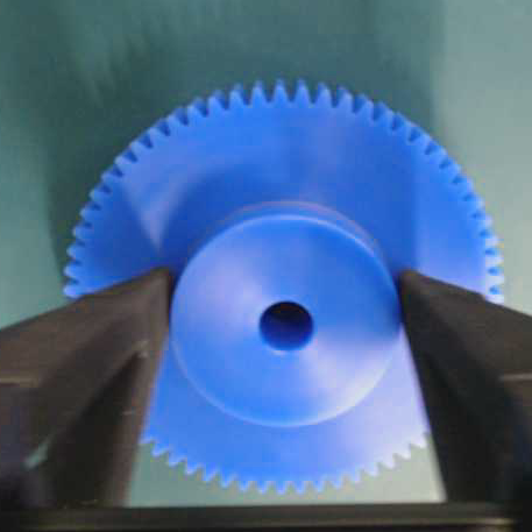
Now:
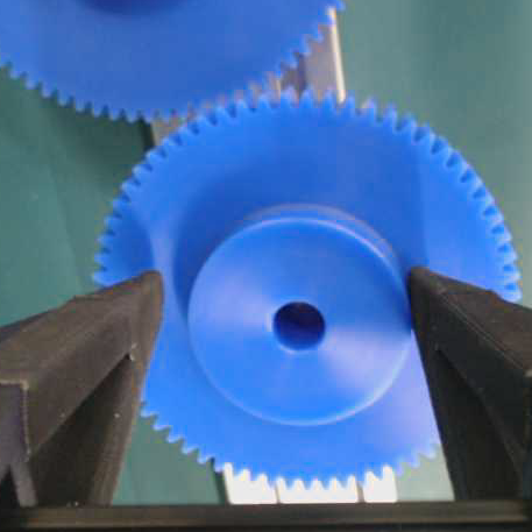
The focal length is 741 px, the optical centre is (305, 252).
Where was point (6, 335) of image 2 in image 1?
on the gripper
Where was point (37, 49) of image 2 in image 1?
out of view
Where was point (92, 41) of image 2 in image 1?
out of view
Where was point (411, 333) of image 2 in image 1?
moved
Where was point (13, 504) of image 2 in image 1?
on the gripper
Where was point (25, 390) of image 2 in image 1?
on the gripper
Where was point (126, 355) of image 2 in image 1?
on the gripper
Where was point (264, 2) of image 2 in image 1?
out of view
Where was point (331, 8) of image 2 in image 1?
out of view
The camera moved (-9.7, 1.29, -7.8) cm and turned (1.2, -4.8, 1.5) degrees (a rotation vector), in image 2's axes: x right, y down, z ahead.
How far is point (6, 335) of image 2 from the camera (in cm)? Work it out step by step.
In image 1: it moves with the camera, so can't triangulate
Depth by eye ≈ 11.5 cm
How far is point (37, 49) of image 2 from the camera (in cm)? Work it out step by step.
In image 1: out of view, so can't triangulate
Depth by eye ≈ 20.8 cm
